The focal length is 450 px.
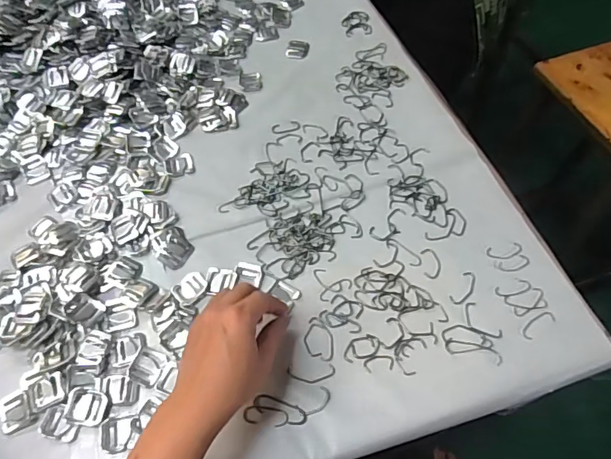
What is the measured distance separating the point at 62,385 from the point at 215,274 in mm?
179

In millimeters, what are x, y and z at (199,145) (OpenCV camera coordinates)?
(-137, -108, 583)

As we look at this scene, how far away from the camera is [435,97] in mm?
616

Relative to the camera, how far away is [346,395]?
41.6 cm

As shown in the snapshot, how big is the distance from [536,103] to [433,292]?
1074mm

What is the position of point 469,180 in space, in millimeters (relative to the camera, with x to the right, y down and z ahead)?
(189, -56, 536)

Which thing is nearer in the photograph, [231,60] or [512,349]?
[512,349]

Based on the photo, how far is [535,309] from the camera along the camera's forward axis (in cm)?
45.6

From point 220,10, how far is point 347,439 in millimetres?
646

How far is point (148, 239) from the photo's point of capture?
505 millimetres

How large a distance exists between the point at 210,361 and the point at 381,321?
0.186m

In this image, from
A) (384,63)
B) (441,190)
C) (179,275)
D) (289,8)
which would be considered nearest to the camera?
(179,275)

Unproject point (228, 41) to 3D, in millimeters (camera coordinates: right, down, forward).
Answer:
(-115, -278, 677)

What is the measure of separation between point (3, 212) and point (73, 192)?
0.292ft

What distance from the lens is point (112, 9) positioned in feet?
2.201

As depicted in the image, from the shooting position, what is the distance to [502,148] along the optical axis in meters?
1.396

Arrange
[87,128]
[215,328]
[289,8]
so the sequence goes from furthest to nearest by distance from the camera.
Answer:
[289,8]
[87,128]
[215,328]

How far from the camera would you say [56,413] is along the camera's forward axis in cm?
40.8

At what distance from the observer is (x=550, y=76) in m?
0.855

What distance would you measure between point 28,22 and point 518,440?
1.403 m

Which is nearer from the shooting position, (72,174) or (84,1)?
(72,174)

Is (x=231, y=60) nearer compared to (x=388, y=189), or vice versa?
(x=388, y=189)

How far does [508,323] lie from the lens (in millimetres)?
449
